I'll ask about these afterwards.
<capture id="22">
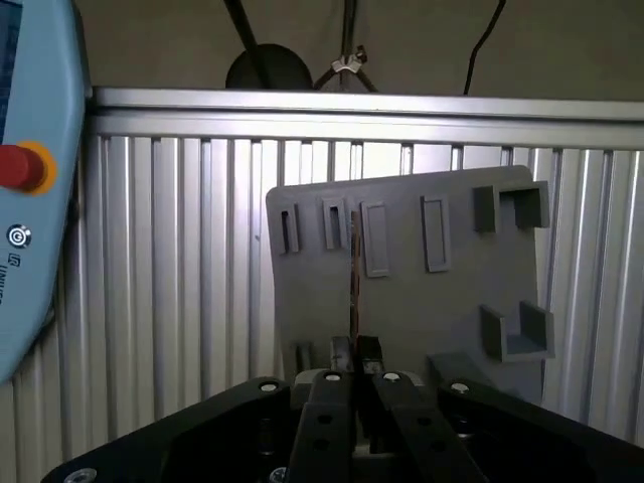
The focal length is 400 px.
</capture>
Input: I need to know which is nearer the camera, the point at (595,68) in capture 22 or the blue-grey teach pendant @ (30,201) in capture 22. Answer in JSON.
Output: {"value": "blue-grey teach pendant @ (30,201) in capture 22"}
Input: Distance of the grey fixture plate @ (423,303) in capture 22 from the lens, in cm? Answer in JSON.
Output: {"value_cm": 31.3}
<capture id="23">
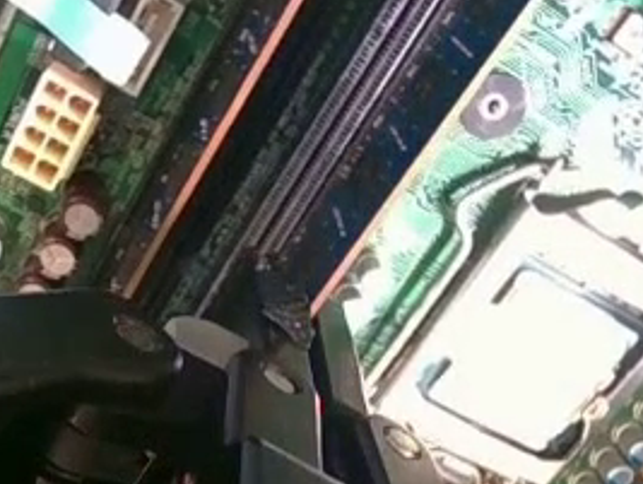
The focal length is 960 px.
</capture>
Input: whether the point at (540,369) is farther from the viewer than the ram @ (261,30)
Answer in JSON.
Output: {"value": true}
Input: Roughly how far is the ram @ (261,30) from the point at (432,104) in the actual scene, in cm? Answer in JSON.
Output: {"value_cm": 3.3}
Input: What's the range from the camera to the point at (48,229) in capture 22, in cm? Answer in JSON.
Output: {"value_cm": 28.1}
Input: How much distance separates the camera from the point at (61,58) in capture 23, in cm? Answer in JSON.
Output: {"value_cm": 15.4}
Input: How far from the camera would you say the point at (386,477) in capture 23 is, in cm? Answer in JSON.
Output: {"value_cm": 11.7}
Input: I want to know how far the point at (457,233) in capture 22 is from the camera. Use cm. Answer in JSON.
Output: {"value_cm": 30.8}
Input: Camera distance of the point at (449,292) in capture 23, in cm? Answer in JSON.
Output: {"value_cm": 19.0}
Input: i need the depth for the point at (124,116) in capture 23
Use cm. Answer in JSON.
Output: {"value_cm": 16.5}
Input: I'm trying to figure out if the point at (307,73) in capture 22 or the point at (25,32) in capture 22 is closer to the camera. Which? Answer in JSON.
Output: {"value": "point at (25,32) in capture 22"}
